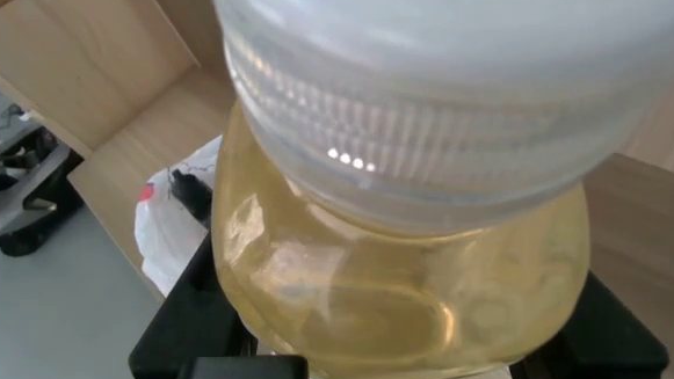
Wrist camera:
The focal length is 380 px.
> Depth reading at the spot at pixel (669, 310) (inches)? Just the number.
13.4
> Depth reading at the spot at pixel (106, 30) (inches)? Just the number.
25.5
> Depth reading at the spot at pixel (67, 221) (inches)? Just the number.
61.5
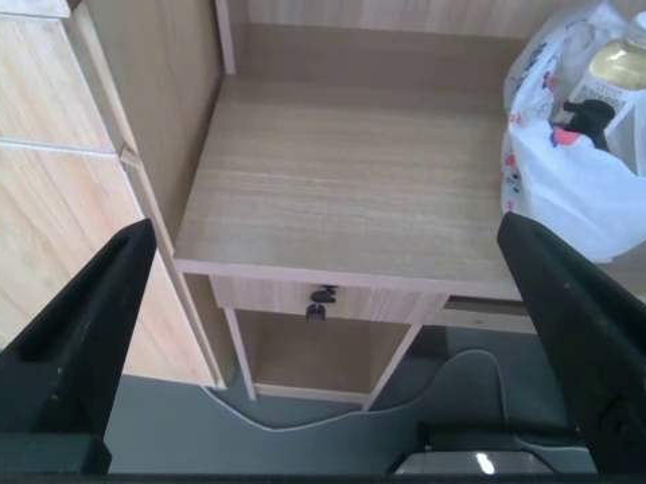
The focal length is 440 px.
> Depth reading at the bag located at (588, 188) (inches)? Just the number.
17.6
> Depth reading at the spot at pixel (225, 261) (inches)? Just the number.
18.6
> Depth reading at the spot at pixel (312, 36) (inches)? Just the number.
28.9
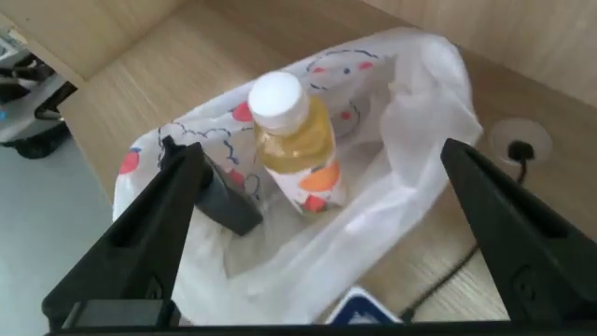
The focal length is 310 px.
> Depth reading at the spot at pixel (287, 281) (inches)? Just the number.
10.4
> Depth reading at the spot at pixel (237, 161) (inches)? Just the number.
12.0
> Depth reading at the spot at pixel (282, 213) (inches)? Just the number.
13.7
